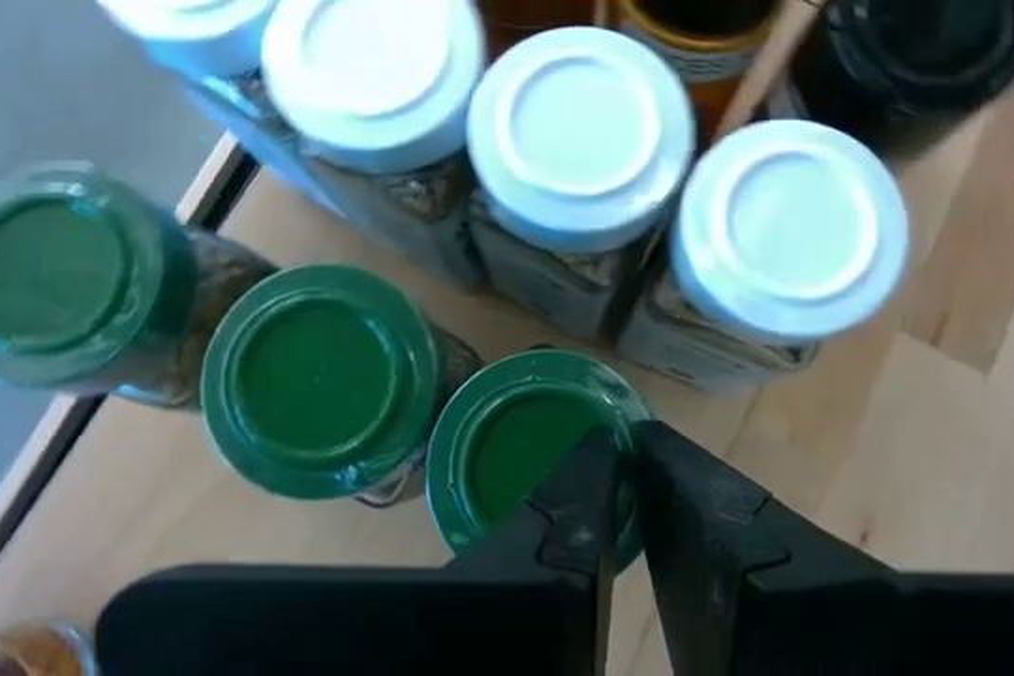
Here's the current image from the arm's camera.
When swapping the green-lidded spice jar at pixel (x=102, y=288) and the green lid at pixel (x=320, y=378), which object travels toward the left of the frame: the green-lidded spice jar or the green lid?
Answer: the green lid
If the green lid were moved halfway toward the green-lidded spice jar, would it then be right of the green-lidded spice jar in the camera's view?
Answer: yes
